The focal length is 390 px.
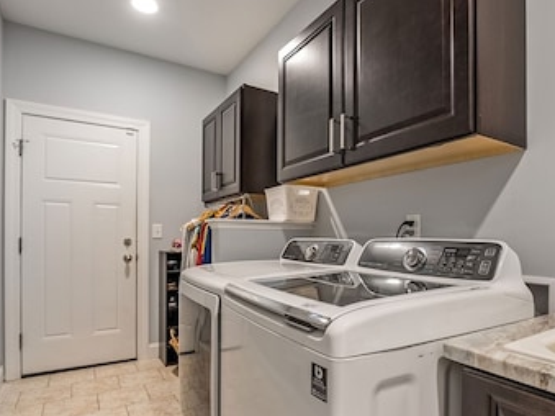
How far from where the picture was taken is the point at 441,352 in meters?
0.78

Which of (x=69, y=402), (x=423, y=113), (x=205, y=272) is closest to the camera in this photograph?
(x=423, y=113)

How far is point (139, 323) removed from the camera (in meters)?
3.46

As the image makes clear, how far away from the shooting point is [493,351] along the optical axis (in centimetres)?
69

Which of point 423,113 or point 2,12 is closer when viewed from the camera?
point 423,113

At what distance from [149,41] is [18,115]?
1.12m

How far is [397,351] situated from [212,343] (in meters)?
0.71

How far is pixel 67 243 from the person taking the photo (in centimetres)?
330

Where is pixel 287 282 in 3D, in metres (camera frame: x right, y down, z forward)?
(0.04, 0.24, 1.23)

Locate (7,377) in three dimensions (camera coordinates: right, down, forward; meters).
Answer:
(-1.95, 1.26, 3.03)

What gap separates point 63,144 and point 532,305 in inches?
135

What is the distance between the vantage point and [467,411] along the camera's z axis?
721 mm

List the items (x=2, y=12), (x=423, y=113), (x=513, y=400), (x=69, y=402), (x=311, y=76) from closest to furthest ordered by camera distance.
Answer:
(x=513, y=400) → (x=423, y=113) → (x=311, y=76) → (x=69, y=402) → (x=2, y=12)

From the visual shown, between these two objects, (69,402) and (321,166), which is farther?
(69,402)

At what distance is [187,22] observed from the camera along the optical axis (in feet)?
9.86

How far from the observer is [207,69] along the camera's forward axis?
3836 mm

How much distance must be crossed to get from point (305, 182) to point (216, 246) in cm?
62

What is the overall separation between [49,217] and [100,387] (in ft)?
4.47

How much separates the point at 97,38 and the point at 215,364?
3.07 metres

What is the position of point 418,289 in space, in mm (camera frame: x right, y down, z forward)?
(408, 234, 1044)

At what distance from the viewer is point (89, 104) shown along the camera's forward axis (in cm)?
342

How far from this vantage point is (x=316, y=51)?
5.89 ft

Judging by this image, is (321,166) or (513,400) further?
(321,166)
